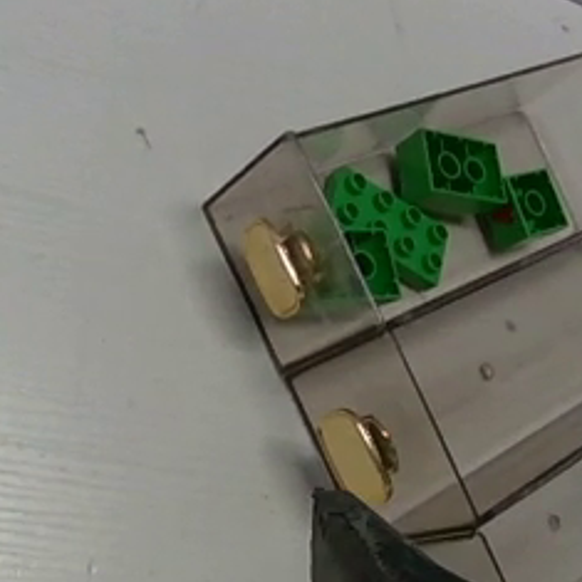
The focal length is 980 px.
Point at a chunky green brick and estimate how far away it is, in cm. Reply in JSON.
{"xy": [447, 169], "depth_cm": 45.4}
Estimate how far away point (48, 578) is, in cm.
33.8
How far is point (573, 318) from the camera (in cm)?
50.0
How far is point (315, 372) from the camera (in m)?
0.386
